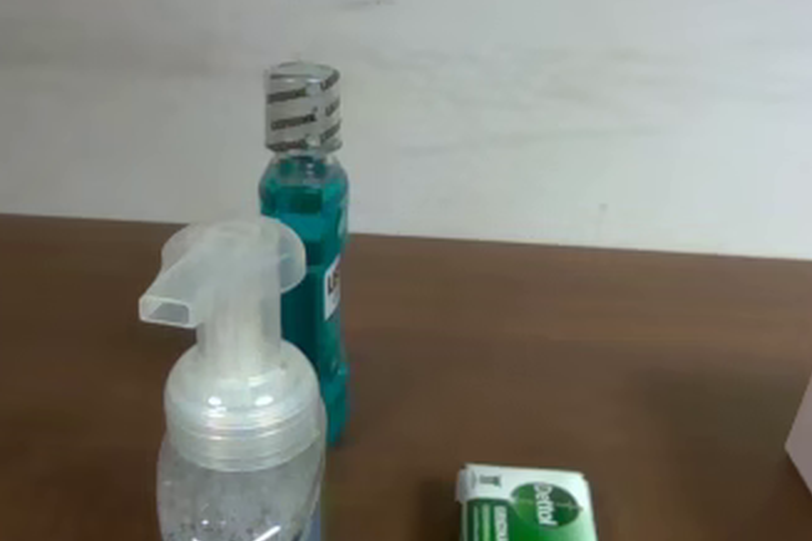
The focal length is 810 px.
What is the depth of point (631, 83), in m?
0.57
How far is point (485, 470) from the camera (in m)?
0.34
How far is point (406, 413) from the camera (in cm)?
42.4
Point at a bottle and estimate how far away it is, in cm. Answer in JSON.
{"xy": [242, 403], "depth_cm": 19.9}
